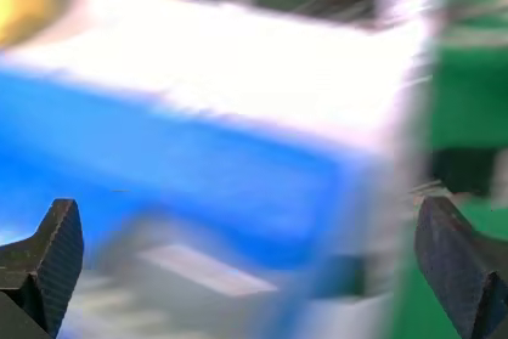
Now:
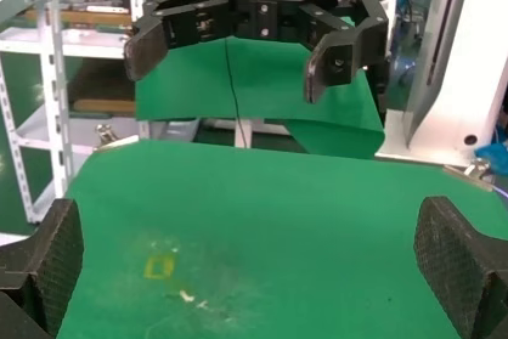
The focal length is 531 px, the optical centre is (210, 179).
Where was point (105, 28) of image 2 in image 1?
hidden
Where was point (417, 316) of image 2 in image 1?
out of view
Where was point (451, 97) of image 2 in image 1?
out of view
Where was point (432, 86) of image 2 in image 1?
out of view
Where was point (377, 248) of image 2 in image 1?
out of view
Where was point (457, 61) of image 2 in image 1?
out of view
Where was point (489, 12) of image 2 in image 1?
out of view
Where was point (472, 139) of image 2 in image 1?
out of view
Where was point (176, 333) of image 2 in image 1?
out of view
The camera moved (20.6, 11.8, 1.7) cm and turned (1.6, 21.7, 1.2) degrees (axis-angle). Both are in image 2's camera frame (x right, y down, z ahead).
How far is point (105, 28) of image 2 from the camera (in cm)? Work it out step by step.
Match in image 1: hidden, so can't triangulate
Depth ≈ 166.5 cm
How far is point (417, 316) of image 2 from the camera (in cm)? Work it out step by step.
Match in image 1: out of view, so can't triangulate
Depth ≈ 56.1 cm
